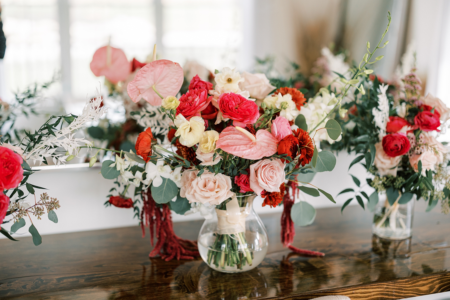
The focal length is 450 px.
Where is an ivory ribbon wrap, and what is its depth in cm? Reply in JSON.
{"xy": [233, 217], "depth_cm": 86.0}
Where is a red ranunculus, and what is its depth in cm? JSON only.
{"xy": [238, 109], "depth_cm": 73.0}
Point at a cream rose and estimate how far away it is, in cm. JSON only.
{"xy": [206, 188], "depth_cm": 76.7}
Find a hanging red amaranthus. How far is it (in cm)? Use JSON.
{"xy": [289, 223], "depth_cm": 94.8}
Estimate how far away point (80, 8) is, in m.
1.31
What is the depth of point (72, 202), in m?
1.05
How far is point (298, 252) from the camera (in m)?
0.98
